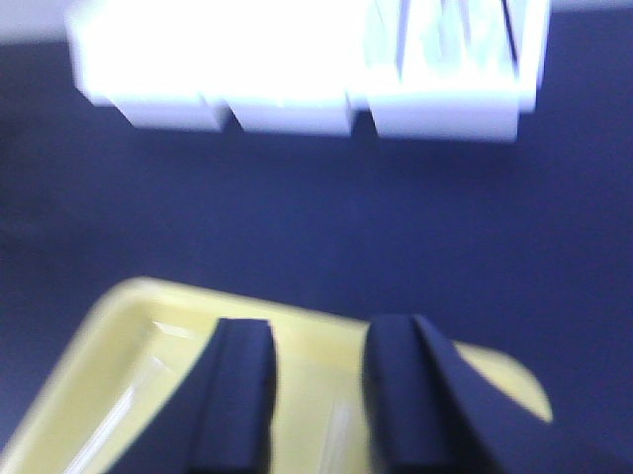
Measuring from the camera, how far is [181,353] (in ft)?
1.266

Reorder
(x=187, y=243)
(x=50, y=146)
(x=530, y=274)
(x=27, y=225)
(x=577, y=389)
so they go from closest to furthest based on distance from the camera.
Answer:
(x=577, y=389) → (x=530, y=274) → (x=187, y=243) → (x=27, y=225) → (x=50, y=146)

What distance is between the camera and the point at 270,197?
0.475 meters

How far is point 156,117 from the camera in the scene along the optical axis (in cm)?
58.2

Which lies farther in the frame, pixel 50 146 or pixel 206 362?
pixel 50 146

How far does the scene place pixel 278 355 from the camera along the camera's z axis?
0.357m

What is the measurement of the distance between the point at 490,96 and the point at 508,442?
37.1 cm

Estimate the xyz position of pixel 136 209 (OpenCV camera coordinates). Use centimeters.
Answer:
(-18.7, -1.2, 51.1)

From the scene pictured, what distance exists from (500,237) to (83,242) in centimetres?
39.7

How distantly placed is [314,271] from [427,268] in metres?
0.093

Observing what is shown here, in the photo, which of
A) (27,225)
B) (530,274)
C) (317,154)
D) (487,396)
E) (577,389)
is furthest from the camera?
(27,225)

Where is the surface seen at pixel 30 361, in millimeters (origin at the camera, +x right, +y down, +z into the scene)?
(-244, 120, 420)

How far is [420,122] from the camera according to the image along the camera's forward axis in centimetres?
45.8

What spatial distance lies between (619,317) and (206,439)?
33.7 centimetres

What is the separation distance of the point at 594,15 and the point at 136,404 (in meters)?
0.579

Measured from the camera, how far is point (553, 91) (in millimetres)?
470

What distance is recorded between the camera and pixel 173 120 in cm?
58.0

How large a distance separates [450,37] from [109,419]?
0.441 metres

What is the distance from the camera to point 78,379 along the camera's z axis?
36.3 centimetres

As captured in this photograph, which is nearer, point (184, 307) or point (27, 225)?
point (184, 307)

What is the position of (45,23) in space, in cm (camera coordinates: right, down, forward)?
(-45.1, -33.0, 81.9)

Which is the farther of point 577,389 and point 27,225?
point 27,225

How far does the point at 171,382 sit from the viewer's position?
1.225 feet
